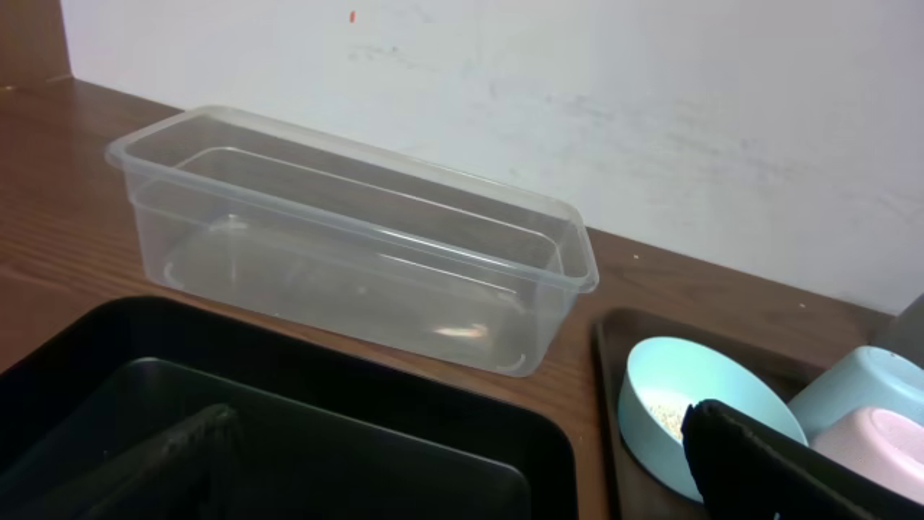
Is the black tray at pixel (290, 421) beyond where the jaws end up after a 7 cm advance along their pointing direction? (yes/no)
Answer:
yes
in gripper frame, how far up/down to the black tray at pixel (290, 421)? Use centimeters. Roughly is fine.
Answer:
down 13 cm
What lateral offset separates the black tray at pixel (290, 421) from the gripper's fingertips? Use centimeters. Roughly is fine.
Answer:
left 10 cm
